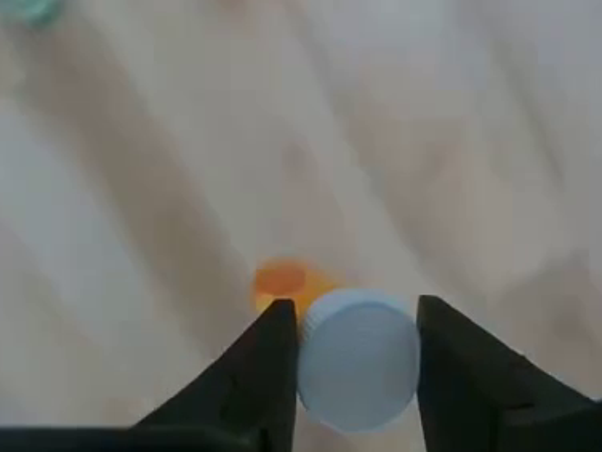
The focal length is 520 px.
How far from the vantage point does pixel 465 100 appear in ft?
0.755

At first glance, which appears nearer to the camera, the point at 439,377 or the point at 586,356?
the point at 439,377

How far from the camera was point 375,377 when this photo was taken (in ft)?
0.319

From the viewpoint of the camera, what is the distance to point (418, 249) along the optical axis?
241 millimetres

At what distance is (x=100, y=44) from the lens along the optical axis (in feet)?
0.745

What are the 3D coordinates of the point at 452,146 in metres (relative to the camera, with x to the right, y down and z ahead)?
(0.067, -0.035, 0.233)

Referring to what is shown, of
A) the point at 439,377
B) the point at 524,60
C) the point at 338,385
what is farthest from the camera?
the point at 524,60

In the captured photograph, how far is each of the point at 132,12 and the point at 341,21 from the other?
0.092 m

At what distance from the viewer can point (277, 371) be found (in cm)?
7.6

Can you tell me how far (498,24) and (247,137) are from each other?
0.119 meters

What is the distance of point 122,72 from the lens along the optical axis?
0.751 ft

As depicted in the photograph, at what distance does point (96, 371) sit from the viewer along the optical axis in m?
0.252

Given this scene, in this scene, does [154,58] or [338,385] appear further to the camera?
[154,58]

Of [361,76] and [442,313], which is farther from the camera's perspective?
[361,76]

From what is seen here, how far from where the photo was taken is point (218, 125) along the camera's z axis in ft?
0.763

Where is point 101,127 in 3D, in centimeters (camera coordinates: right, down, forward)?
(-9.1, -4.5, 23.3)

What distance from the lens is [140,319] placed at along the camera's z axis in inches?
9.74

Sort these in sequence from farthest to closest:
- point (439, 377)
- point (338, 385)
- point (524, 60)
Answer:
point (524, 60) > point (338, 385) > point (439, 377)

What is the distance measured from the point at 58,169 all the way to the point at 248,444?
0.702ft

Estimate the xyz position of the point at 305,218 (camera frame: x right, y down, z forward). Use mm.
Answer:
(2, -3, 239)

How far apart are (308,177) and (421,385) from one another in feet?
0.528

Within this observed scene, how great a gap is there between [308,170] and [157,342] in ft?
0.359
